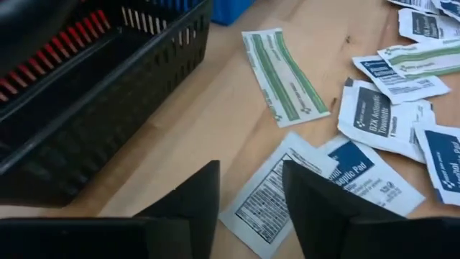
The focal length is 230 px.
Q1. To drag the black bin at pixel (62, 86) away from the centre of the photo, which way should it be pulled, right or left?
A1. left

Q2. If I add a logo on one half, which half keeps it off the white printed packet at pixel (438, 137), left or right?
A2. left

